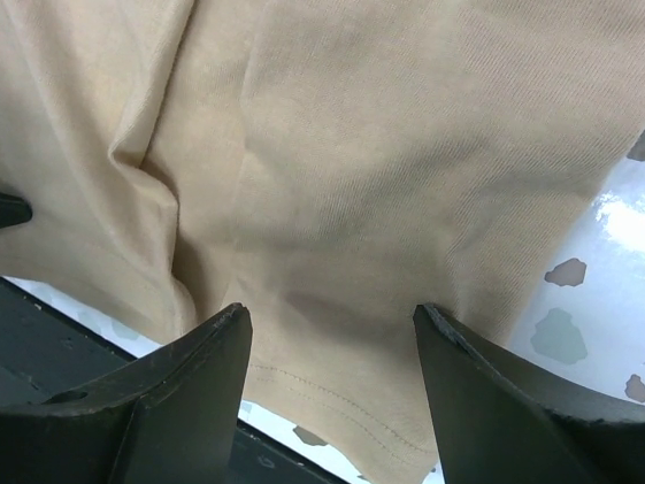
What depth would a depth sensor at the camera report for the spot at pixel 419,108?
11.9 cm

I'd like the distance from the camera to the spot at pixel 121,63.
15.3 cm

Need depth of the spot at pixel 636,298 from the camera.
12.1 cm

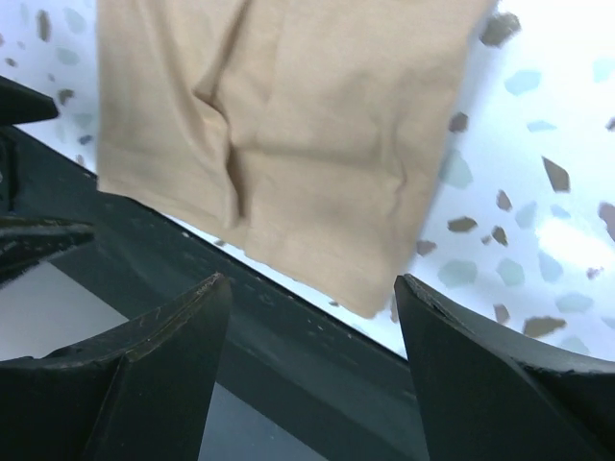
What depth would a depth sensor at the camera report for the spot at pixel 137,233?
29.2 cm

I'd like the distance from the camera to the spot at pixel 242,438.
31.7 cm

Need depth of the spot at pixel 341,267 from the camera.
23.2 cm

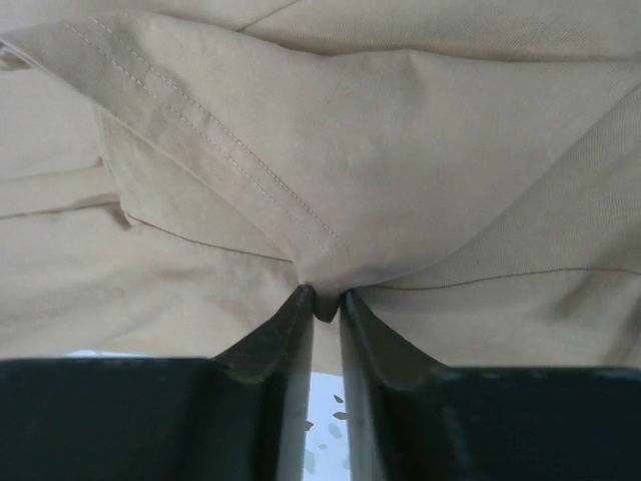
What depth would a depth sensor at the camera report for the spot at pixel 90,61?
13.9 cm

I'd like the distance from the camera to the spot at pixel 595,70.
11.0 cm

Need depth of the spot at pixel 103,269 from the camera.
20.3 cm

